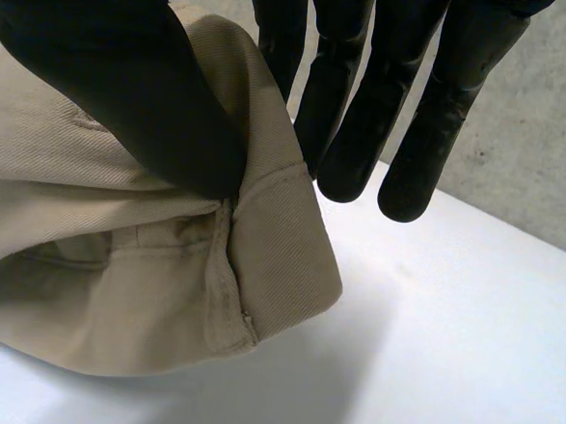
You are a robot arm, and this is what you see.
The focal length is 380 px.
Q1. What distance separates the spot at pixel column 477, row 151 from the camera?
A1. 57.0 cm

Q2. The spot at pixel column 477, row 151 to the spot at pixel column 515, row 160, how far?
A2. 5.2 cm

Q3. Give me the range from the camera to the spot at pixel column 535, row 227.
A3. 55.6 cm

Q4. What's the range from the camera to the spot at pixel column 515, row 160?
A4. 54.8 cm

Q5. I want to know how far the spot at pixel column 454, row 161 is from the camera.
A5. 58.8 cm

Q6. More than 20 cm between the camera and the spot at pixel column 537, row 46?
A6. yes

